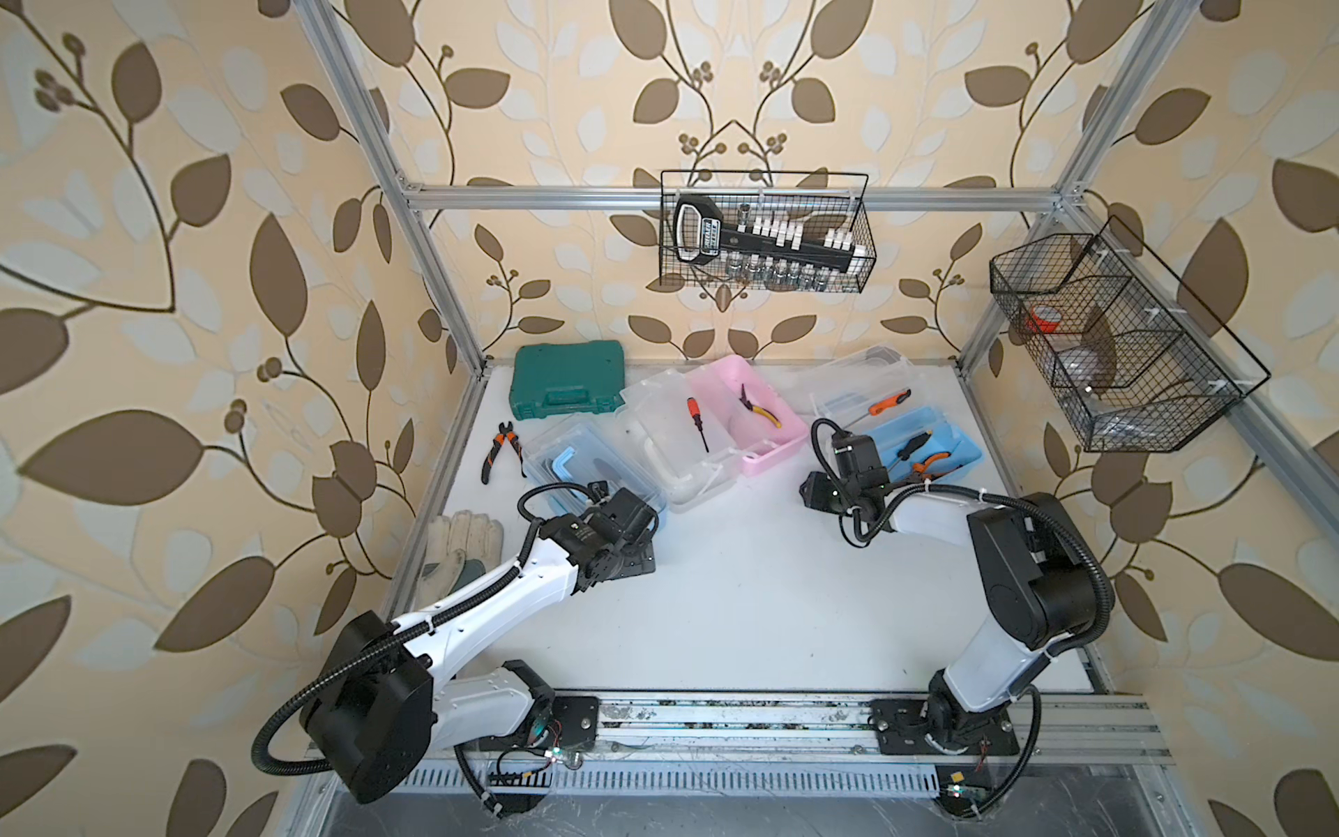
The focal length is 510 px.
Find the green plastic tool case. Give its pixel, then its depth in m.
(551, 379), 1.158 m
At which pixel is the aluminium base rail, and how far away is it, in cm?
(718, 746), 74.5 cm
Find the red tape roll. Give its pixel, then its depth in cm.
(1045, 319), 81.9 cm
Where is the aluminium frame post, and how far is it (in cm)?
(366, 114), 82.4 cm
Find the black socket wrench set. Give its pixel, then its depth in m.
(759, 254), 0.882 m
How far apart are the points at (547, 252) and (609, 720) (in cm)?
84.7
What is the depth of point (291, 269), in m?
0.713
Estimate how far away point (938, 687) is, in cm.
67.9
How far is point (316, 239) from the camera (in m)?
0.753
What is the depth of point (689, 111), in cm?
83.6
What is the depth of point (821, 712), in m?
0.767
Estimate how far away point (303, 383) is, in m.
0.725
